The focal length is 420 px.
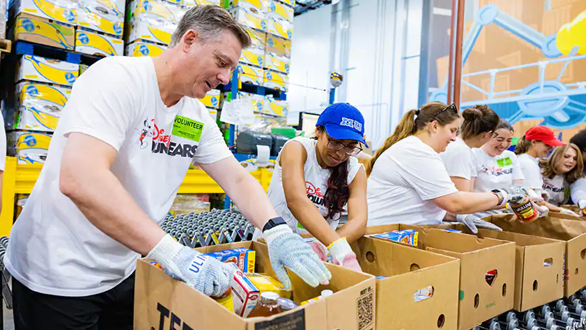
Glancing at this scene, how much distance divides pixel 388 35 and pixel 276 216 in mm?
7678

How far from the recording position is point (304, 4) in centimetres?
1010

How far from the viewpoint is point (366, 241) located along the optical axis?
1.62 meters

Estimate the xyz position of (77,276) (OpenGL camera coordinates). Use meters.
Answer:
(-0.58, -0.30, -1.14)

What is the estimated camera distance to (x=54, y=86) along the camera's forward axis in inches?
143

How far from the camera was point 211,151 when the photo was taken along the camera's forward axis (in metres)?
1.40

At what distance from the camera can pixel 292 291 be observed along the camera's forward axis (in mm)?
1217

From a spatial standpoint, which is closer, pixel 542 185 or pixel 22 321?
pixel 22 321

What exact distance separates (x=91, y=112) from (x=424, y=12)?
7.70 m

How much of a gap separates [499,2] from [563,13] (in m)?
1.01

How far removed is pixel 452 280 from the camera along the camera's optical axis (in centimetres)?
122

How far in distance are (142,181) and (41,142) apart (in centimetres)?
296

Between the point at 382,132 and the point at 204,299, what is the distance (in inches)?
306

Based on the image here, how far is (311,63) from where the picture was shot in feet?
32.8

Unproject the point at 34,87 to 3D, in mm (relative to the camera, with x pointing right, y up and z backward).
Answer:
(-2152, 641, -3529)

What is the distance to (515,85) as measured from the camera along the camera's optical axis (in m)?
6.27

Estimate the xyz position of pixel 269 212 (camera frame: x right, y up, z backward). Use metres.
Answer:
(-0.07, -0.15, -1.37)

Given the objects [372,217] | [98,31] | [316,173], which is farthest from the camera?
[98,31]

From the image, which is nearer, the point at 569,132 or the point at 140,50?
the point at 140,50

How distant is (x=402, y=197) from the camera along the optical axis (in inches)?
87.8

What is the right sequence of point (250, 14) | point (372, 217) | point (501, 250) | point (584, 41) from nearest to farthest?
point (501, 250) < point (372, 217) < point (250, 14) < point (584, 41)

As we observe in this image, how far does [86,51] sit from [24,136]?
0.90 meters

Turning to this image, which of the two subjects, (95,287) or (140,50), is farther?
(140,50)
